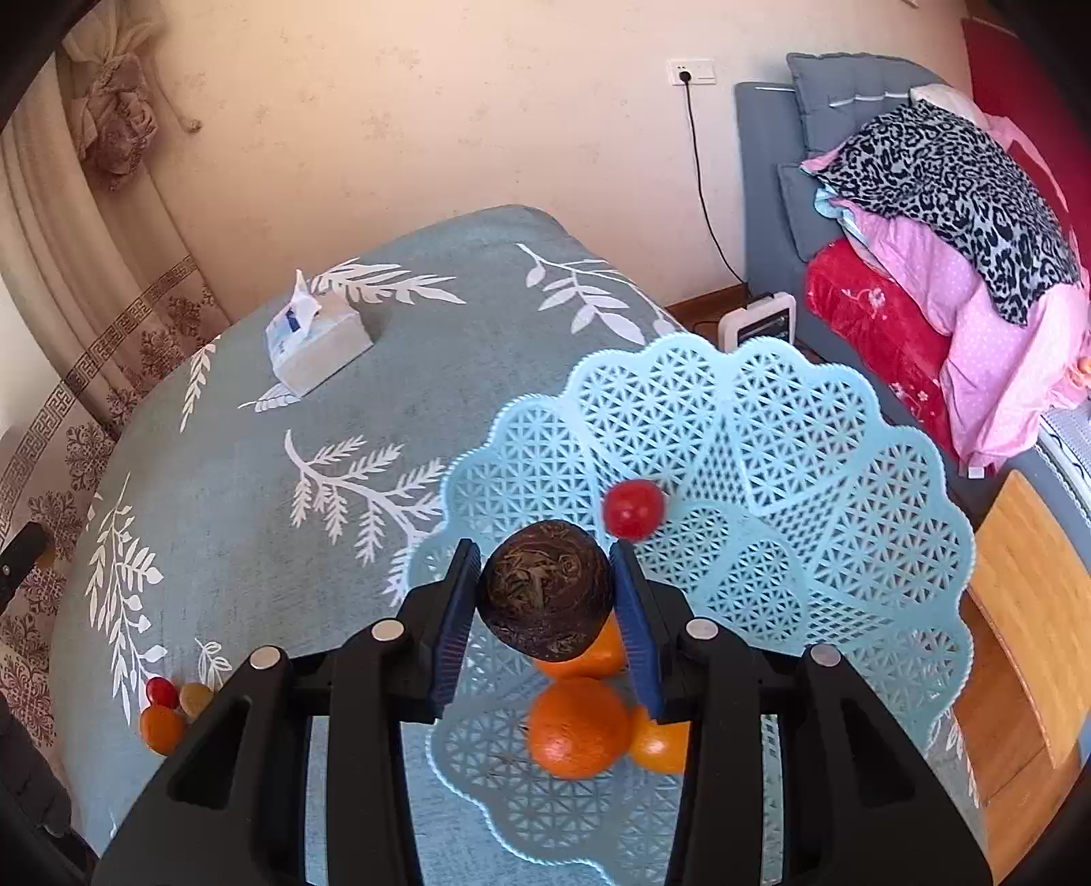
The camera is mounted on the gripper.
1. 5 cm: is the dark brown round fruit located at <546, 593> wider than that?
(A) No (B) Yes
A
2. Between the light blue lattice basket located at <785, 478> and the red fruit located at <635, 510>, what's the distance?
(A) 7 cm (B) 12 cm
A
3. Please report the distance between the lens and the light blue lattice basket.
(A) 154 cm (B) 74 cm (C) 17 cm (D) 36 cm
C
